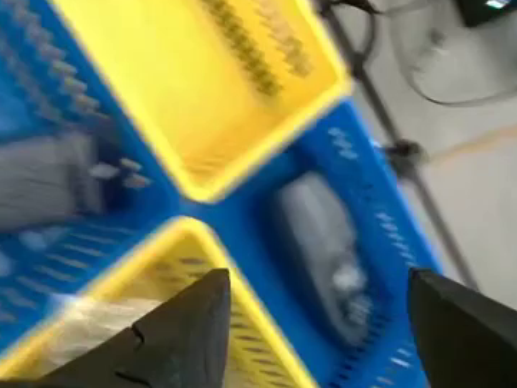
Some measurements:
Please check if the fingers are aligned to the blurred grey bottle at (331, 269) within 2 centimetres.
No

how far forward along the approach axis is the blurred grey bottle at (331, 269) relative to the finger tips
12 centimetres

